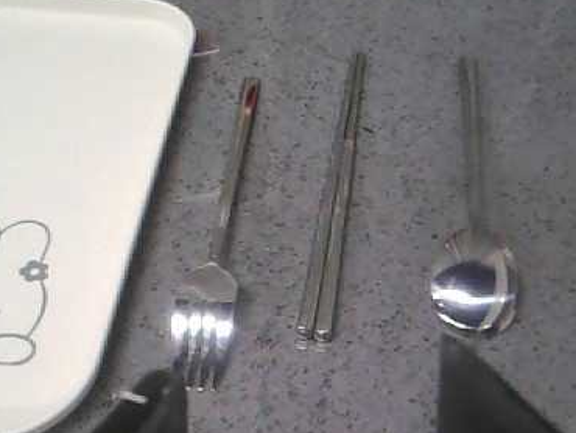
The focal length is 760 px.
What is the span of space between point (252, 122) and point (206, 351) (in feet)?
0.441

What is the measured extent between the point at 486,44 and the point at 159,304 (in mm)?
244

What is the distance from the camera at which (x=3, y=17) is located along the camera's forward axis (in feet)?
1.449

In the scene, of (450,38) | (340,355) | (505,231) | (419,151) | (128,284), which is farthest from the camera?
(450,38)

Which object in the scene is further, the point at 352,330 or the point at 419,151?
the point at 419,151

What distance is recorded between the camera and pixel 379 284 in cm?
32.4

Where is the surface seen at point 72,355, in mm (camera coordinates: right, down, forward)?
(-83, 54, 298)

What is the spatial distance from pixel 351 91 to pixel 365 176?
0.061 meters

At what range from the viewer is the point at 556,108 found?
1.311 feet

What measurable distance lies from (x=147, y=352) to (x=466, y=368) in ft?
0.695

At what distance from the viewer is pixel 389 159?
1.225ft

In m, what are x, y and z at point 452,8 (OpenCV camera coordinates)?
(0.099, -0.125, 0.458)

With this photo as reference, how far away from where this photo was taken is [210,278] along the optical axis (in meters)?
0.326

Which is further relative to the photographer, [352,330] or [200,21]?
[200,21]

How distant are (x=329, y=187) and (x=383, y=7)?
0.157 meters

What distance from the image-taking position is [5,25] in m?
0.437

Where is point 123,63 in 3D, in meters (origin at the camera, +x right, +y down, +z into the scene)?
(-0.089, -0.083, 0.416)

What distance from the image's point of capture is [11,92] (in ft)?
1.315

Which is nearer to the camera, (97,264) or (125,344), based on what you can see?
(125,344)

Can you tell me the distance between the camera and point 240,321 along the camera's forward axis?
1.022ft

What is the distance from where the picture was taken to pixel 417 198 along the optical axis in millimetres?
357

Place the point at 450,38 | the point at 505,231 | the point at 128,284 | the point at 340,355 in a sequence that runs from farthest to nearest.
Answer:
the point at 450,38 > the point at 505,231 > the point at 128,284 > the point at 340,355

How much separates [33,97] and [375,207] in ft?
0.612
